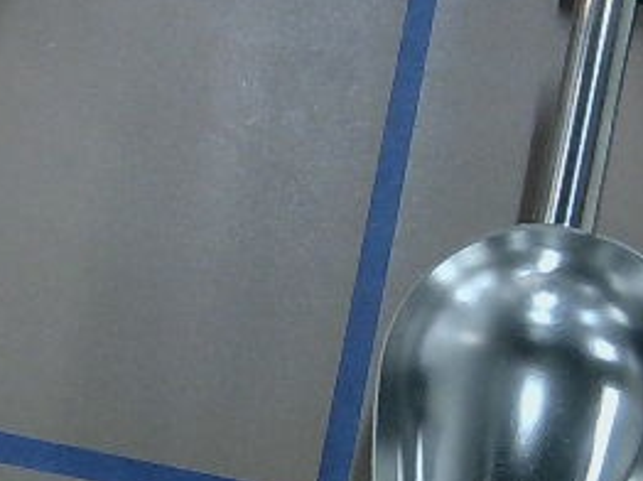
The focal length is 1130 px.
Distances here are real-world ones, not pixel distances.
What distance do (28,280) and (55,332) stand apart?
2.0 cm

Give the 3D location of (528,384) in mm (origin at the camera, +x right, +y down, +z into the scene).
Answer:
(61, 43, 340)

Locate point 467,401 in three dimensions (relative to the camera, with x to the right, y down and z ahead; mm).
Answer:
(43, 48, 340)

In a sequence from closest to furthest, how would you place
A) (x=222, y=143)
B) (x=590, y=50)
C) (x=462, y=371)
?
(x=462, y=371) < (x=590, y=50) < (x=222, y=143)

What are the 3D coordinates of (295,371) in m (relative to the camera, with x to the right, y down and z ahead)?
(-0.008, 0.043, 0.372)

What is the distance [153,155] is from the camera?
0.39 m

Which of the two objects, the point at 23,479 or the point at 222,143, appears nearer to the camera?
the point at 23,479

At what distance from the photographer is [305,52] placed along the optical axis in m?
0.41

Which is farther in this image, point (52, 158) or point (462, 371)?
point (52, 158)

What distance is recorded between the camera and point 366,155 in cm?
39.7

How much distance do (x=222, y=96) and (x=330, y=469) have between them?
0.440 feet

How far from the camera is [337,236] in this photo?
0.39 m

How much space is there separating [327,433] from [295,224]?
0.235 feet

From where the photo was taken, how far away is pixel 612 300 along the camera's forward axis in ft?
1.12

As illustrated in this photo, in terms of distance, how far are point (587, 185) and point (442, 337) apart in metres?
0.07

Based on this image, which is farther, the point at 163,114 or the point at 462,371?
the point at 163,114

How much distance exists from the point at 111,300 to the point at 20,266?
33 mm

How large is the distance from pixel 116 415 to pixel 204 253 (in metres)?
0.06

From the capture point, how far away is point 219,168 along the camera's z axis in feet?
1.28

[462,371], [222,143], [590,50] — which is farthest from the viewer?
[222,143]

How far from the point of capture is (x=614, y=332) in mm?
341

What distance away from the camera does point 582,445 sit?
34.0cm

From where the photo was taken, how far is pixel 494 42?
1.356 feet
